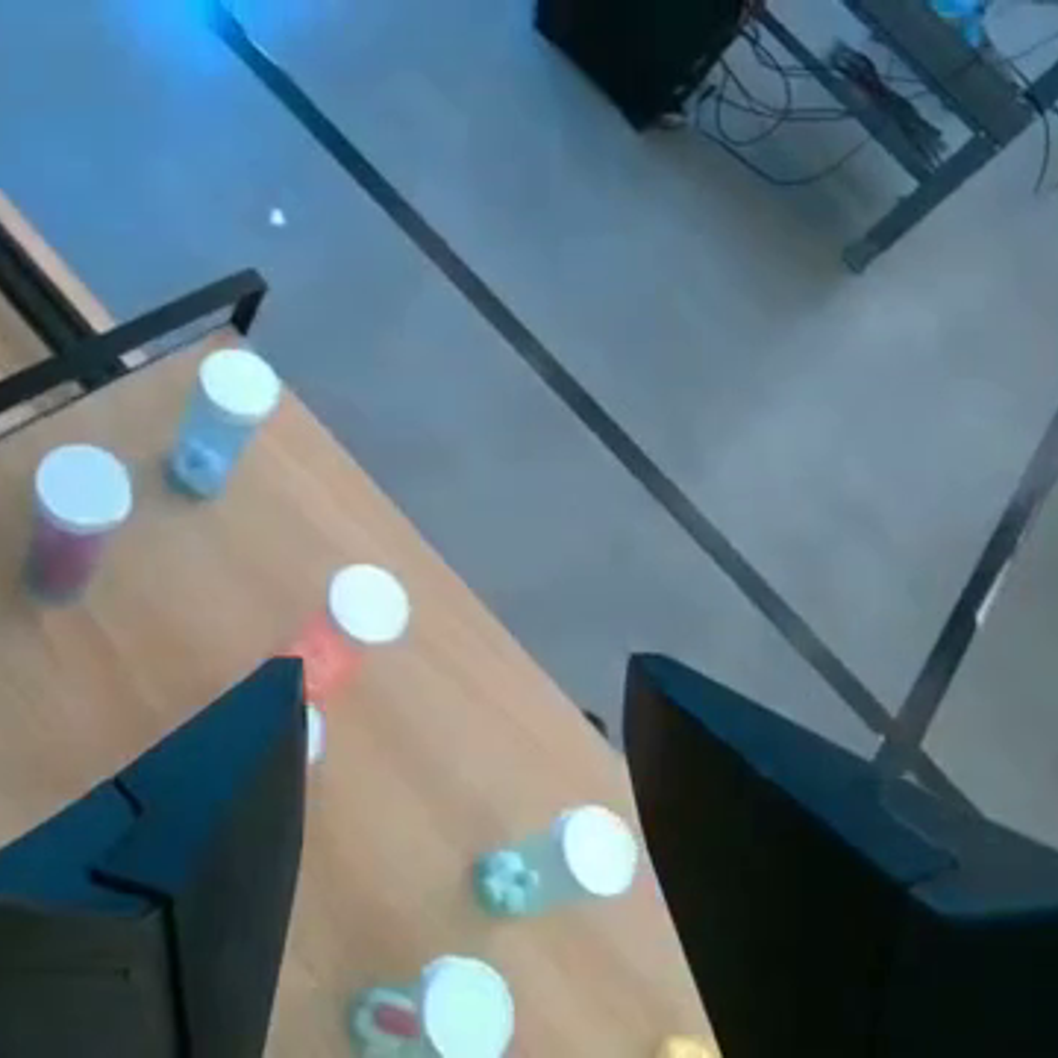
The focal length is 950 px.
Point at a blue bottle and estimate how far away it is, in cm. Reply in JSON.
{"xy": [239, 386], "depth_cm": 31.9}
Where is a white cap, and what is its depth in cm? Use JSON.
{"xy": [83, 483], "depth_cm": 27.6}
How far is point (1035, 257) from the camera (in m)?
3.348
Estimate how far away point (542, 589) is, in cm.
176.9
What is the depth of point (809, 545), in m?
2.132
